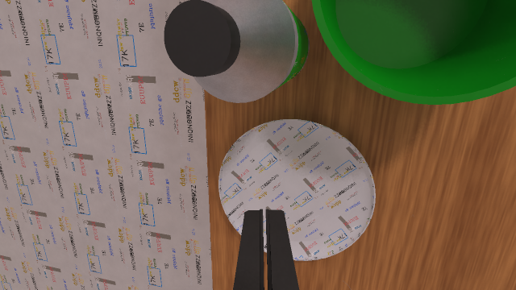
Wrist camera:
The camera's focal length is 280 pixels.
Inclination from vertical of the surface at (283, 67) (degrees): 31
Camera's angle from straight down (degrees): 23
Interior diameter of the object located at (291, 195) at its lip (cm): 17
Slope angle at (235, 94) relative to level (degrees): 58
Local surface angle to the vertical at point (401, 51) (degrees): 90
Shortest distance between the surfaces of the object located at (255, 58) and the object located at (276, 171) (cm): 3
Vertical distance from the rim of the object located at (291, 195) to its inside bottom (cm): 1
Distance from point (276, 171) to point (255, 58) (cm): 19
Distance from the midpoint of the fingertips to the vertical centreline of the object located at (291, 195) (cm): 9
